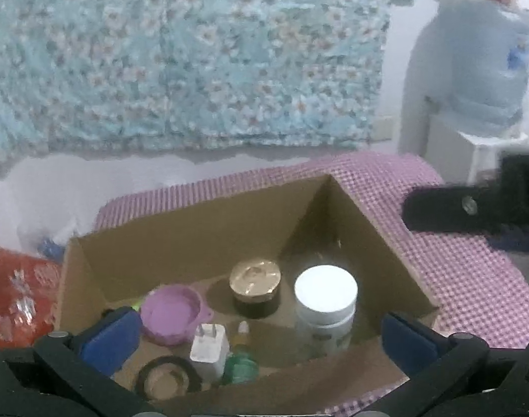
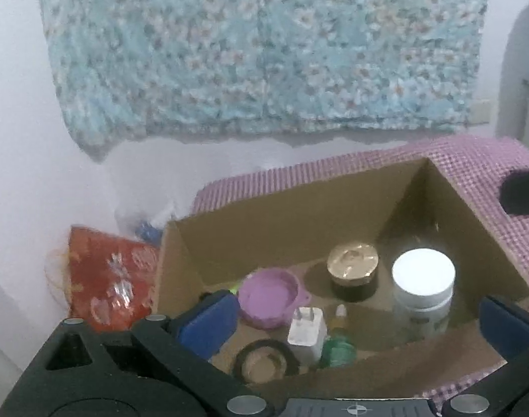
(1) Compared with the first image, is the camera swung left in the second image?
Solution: yes
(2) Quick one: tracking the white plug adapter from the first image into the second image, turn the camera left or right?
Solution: right
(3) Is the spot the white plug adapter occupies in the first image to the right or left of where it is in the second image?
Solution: left
